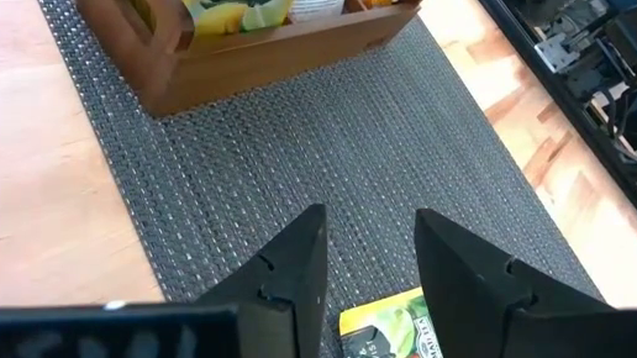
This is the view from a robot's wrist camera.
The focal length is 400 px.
1. Is it an upward or downward move in the gripper's image to point at the loose sachet at [399, 333]? Format: JSON
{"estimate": "down"}
2. Which direction, left or right, aligns the end effector with the loose sachet at [399, 333]? Format: JSON
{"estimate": "right"}
3. How much more must the gripper move forward for its fingers to be level with the loose sachet at [399, 333]? I need it in centimetres. Format: JSON
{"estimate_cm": 7.9}
